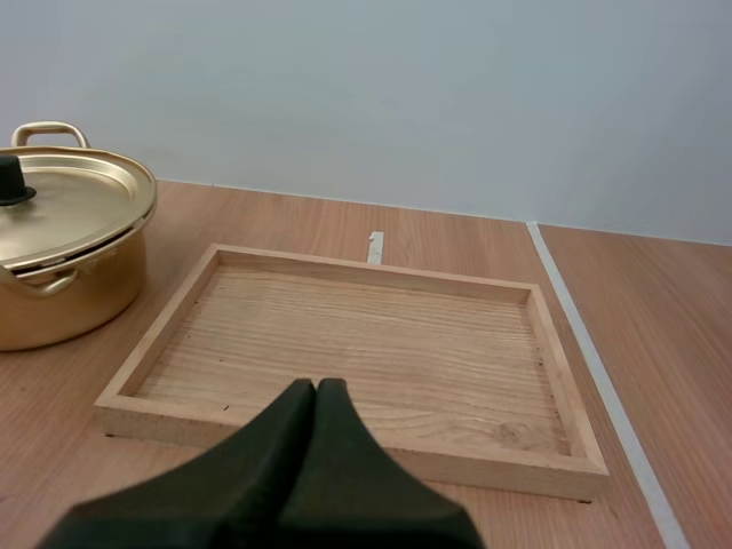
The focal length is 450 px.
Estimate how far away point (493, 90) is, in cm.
40.9
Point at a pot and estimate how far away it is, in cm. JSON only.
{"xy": [77, 205], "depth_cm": 28.8}
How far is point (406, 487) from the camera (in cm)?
6.3
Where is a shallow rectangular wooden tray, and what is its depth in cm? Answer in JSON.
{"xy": [451, 360], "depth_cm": 29.5}
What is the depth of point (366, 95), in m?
0.421
